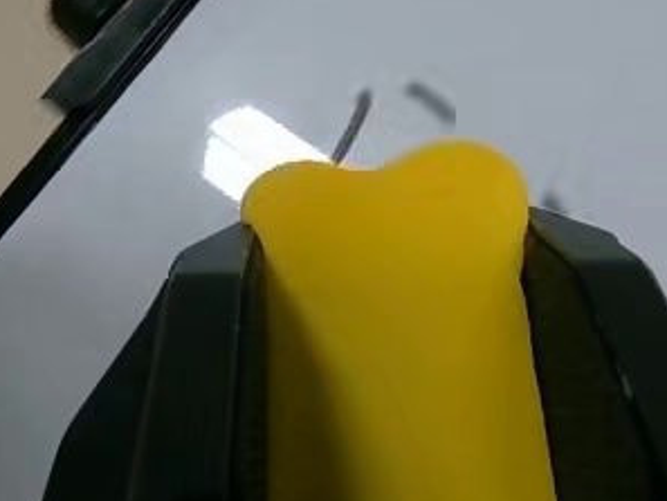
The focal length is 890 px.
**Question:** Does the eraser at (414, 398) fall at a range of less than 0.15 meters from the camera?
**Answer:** Yes

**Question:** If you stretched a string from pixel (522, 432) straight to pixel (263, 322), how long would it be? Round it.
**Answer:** Somewhere around 0.03 meters.

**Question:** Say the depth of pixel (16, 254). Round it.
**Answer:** 0.13 meters from the camera.

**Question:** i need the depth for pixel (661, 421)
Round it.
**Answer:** I'd say 0.07 meters.

